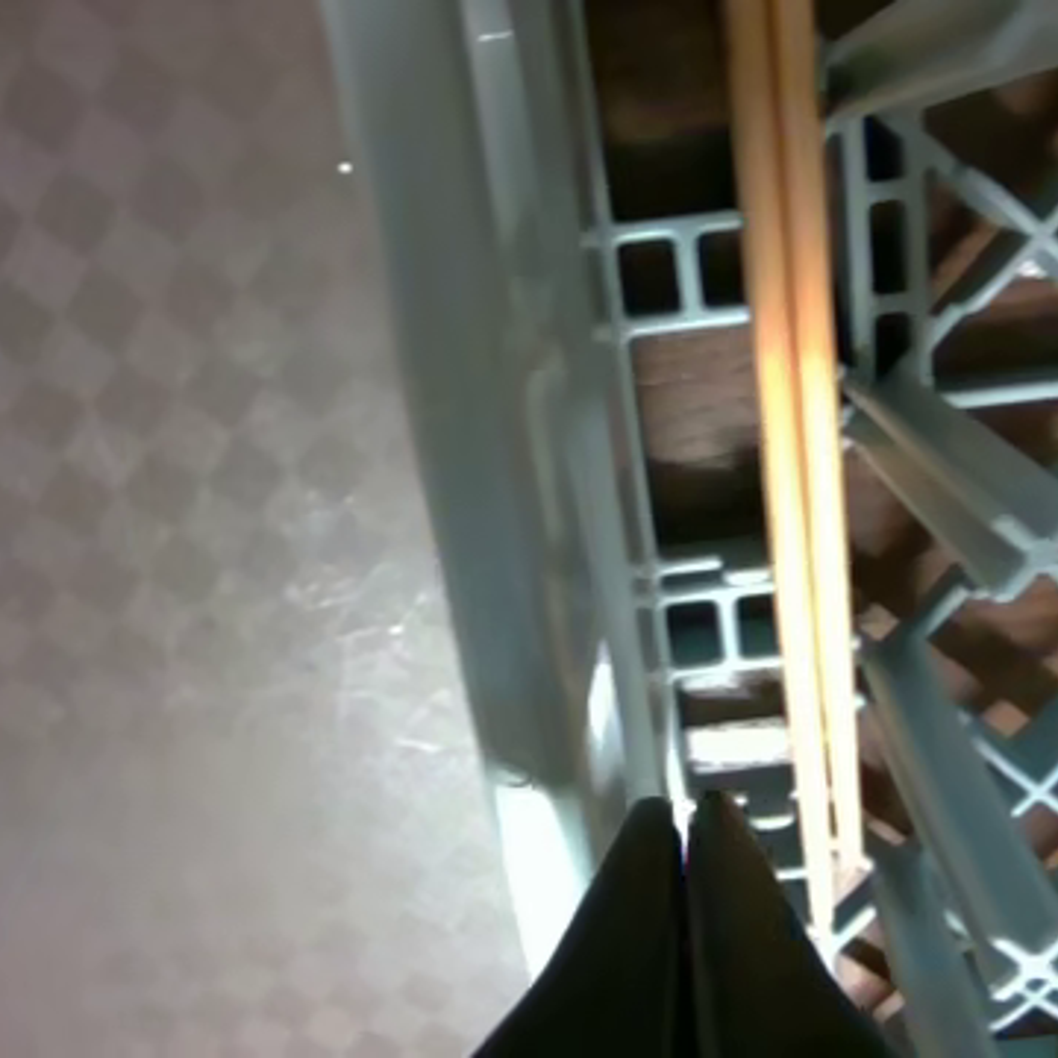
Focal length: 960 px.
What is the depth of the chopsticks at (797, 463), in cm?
17.0
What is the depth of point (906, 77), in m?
0.124
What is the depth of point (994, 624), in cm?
20.2
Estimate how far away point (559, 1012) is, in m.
0.060
